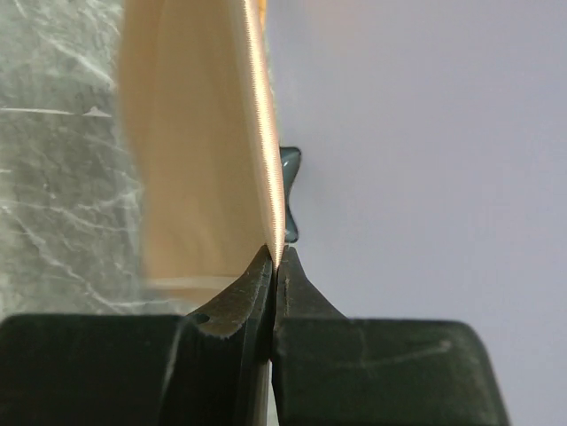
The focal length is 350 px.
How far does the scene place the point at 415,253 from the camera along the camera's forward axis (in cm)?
45.5

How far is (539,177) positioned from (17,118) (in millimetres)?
504

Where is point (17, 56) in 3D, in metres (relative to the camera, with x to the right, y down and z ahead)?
(-0.241, -0.137, 0.305)

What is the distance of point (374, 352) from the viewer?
0.032 m

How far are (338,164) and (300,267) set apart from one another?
1.341ft

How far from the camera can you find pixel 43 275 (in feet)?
1.018

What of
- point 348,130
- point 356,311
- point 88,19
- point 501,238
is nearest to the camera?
point 88,19

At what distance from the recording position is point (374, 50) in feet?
1.493

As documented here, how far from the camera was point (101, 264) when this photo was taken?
34.8 centimetres

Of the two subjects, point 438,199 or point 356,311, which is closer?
point 438,199

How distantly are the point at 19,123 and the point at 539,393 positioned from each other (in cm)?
59.2

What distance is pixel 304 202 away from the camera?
0.562 m

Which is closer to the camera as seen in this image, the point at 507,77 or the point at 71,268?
the point at 71,268

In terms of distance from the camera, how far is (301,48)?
528 mm

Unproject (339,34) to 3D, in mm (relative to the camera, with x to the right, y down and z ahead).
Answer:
(69, -247, 484)

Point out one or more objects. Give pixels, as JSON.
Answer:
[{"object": "napkin", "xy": [199, 151]}]

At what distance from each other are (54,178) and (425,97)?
0.411 m

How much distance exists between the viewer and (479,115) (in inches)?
15.22
